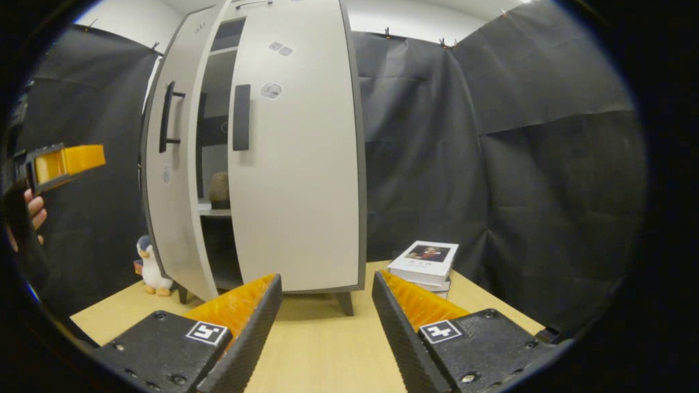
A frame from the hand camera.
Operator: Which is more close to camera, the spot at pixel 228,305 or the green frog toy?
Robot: This photo doesn't show any green frog toy.
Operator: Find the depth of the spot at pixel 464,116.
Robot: 38.9 inches from the camera.
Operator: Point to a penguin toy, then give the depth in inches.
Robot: 148,267, 16.9 inches
